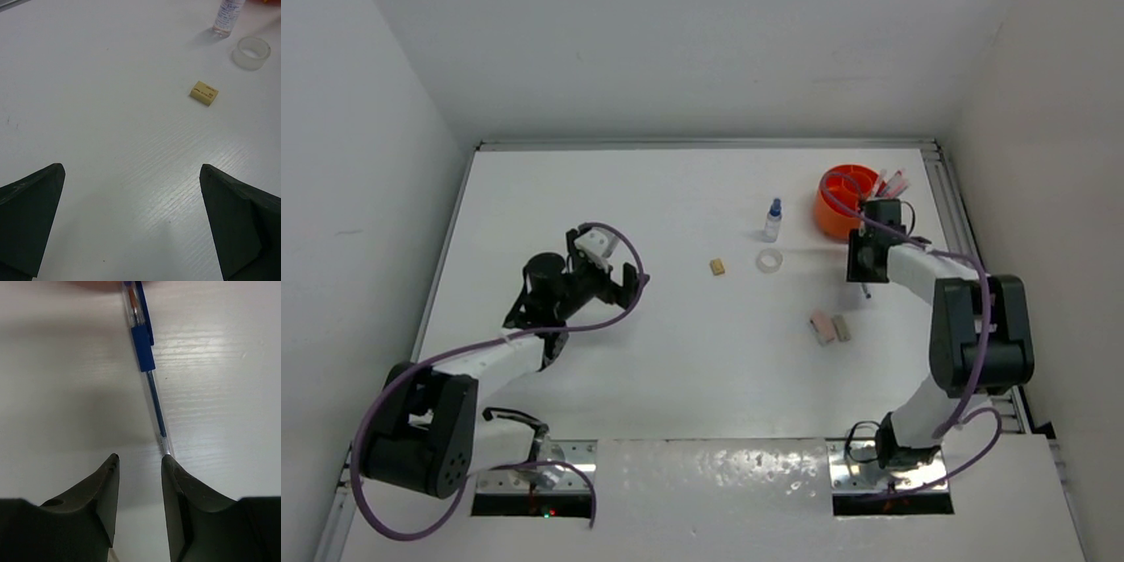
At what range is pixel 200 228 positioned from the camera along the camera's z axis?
244 mm

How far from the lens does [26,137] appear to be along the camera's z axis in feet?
0.94

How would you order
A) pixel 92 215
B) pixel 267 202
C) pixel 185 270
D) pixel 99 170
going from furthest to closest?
1. pixel 99 170
2. pixel 92 215
3. pixel 185 270
4. pixel 267 202

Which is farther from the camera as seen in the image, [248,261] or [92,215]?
[92,215]

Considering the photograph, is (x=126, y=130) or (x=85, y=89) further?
(x=85, y=89)

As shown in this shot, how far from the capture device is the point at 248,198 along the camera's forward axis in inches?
3.45

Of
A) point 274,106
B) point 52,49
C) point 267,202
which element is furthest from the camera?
point 52,49

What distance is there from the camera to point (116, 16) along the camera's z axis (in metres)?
0.39

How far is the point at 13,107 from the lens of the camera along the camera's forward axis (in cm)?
30.5

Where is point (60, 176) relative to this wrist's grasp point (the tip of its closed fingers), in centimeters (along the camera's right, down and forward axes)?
(-4.5, 0.5, -0.3)

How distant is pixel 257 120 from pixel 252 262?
0.26 m

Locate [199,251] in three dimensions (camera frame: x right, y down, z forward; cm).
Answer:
(6.1, 11.5, 23.4)

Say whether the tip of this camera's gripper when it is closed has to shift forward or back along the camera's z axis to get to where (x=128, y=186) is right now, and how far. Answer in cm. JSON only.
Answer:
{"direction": "forward", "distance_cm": 11.3}

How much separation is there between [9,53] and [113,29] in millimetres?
167

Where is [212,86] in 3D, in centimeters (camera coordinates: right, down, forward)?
(10.4, -7.8, 32.9)

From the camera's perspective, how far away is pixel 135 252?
23.2 centimetres

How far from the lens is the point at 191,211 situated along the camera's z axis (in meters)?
0.25

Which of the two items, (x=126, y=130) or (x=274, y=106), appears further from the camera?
(x=274, y=106)

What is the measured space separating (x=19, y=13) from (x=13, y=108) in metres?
0.20

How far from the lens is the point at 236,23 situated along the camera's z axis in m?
0.39

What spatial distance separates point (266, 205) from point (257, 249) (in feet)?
0.05

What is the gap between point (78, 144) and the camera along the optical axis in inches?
11.19

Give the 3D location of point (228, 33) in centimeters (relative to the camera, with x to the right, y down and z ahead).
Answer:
(14.3, -17.4, 37.1)

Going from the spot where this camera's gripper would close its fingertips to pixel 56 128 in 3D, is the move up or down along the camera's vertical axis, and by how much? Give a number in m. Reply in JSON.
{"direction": "up", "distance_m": 0.034}

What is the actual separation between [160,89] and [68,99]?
0.13 meters

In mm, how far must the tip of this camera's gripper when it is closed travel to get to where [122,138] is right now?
142

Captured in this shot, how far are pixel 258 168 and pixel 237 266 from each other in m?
0.21
